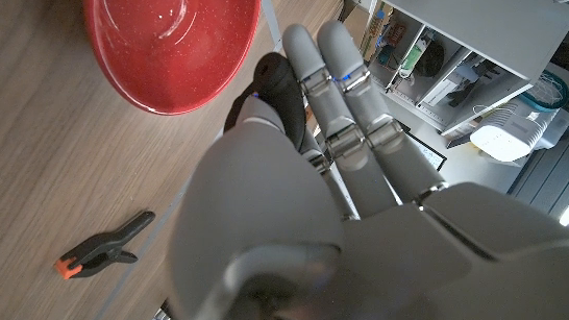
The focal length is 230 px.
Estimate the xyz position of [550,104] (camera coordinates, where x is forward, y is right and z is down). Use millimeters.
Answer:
(1441, 1697, -323)

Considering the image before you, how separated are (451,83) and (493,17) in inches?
21.00

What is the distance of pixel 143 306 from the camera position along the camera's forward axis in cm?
57.9

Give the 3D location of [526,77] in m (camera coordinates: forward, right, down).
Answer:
(1.220, 1.304, -0.406)

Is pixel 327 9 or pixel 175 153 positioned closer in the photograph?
pixel 175 153

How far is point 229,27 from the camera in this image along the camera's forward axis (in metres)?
0.254

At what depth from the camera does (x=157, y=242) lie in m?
0.459

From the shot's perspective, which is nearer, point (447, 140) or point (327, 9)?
point (327, 9)

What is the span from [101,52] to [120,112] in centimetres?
10.8

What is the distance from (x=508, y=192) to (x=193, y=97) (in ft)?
9.470

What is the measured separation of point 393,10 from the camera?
1.764 metres

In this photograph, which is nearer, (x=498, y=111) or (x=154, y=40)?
(x=154, y=40)

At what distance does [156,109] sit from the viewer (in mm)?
209

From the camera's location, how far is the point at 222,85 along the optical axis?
265 mm

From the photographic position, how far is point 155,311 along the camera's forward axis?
67.0 centimetres

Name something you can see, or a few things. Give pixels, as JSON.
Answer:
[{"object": "air blower", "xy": [266, 94]}]

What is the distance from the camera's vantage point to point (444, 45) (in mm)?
1918

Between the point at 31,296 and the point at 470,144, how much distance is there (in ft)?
9.515
